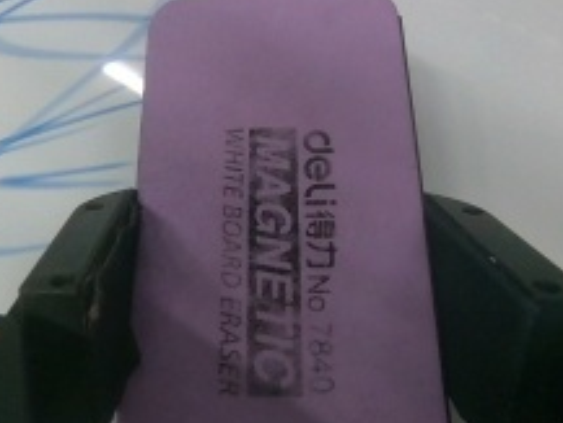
What's the camera's distance to pixel 133,71? Roughly is fine.
142 mm
distance pixel 40,118 and pixel 252,351
Roughly is fine.
91 mm
Pixel 40,118 is how far from the camera? Roughly is fine.
137 mm
